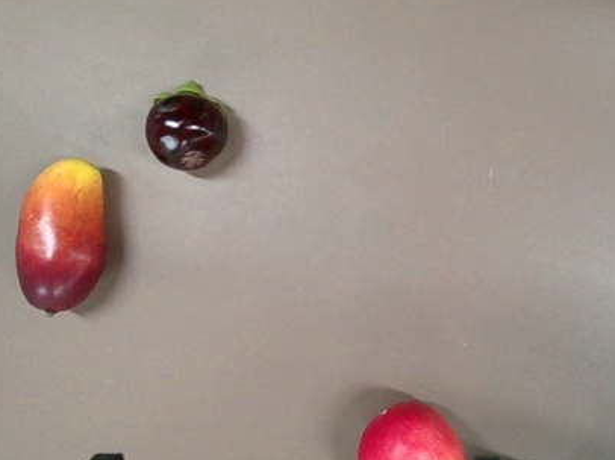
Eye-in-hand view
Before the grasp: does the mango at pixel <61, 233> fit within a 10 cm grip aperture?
Yes.
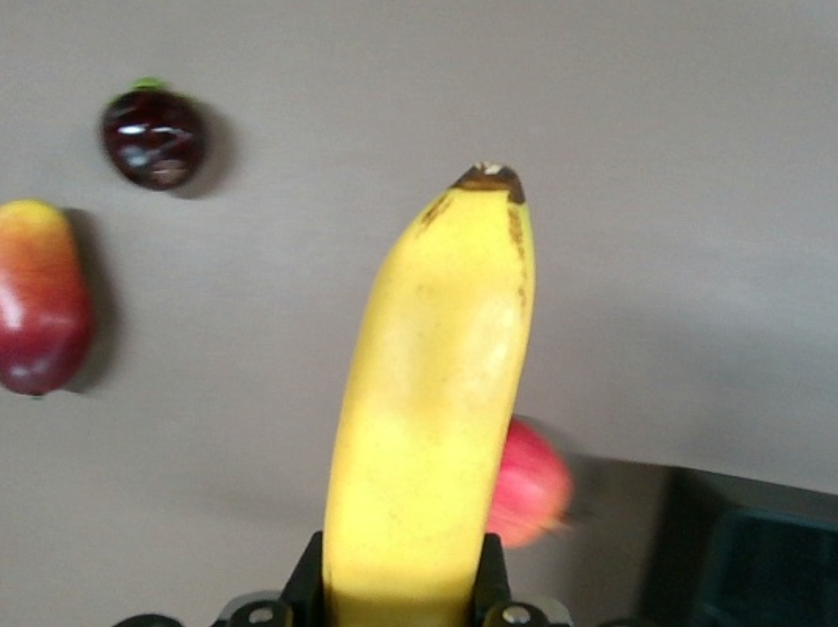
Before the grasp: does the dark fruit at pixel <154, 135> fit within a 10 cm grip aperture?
Yes.
